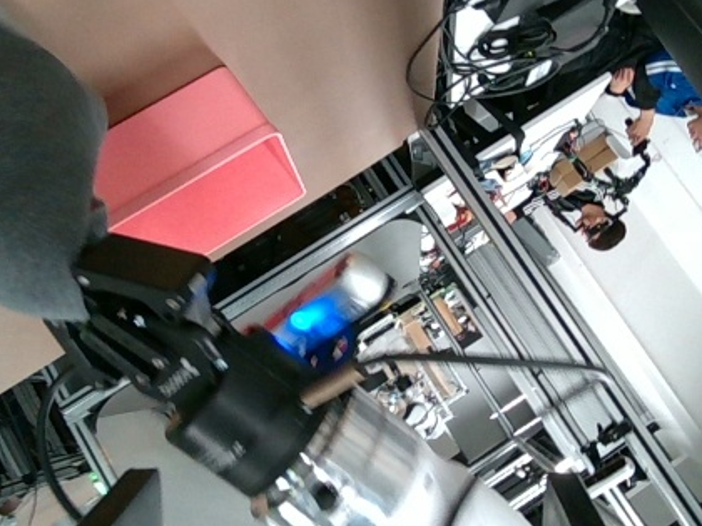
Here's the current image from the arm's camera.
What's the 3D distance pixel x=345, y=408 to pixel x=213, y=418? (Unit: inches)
roughly 2.8 in
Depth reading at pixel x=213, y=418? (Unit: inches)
Pixel x=213, y=418 sits about 13.4 in away.
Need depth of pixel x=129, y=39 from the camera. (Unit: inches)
Somewhere near 23.5 in.
